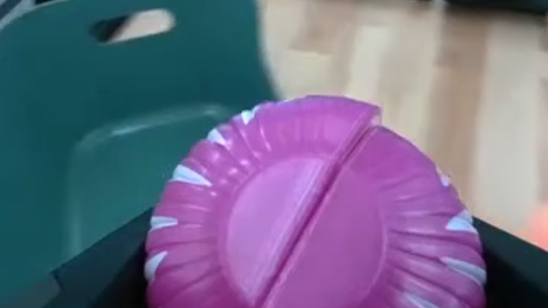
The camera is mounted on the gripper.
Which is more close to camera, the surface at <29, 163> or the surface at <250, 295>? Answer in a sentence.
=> The surface at <250, 295> is closer.
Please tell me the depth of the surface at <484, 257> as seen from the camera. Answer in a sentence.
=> It's 82 mm away.
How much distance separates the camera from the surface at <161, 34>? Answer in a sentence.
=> I'd estimate 389 mm.
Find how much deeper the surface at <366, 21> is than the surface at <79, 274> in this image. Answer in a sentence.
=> It's 446 mm farther away.
